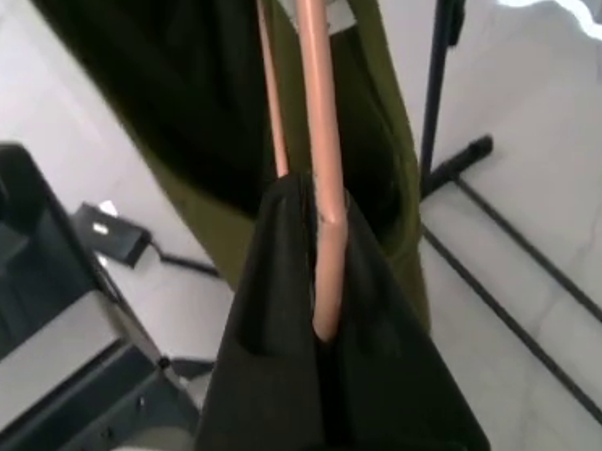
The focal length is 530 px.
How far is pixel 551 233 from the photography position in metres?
1.15

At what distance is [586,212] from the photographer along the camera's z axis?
45.54 inches

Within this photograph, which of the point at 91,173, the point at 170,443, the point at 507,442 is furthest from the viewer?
the point at 91,173

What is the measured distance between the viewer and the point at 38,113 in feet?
4.89

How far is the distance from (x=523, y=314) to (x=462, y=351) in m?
0.15

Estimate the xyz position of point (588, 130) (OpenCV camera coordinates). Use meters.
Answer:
(0.658, -0.221, 1.240)

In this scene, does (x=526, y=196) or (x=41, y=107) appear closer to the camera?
(x=526, y=196)

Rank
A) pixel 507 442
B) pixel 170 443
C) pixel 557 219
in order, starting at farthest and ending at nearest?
1. pixel 557 219
2. pixel 507 442
3. pixel 170 443

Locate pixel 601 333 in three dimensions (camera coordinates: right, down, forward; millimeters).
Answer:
(571, 206, 1044)

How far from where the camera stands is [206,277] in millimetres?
1193

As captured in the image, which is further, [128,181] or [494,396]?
[128,181]

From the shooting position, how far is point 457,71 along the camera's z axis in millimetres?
1366

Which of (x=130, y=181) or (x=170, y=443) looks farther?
(x=130, y=181)

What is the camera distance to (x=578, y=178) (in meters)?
1.19

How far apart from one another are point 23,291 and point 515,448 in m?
0.90

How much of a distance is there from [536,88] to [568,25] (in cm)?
22.1

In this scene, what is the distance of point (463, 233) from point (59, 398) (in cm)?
95.9

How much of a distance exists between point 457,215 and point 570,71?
491mm

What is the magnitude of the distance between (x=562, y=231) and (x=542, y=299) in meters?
0.16

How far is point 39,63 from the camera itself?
1.58m

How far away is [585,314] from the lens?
1.06 metres

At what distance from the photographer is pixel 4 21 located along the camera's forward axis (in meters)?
1.71

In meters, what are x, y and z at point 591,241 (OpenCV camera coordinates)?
(0.600, 0.032, 1.127)
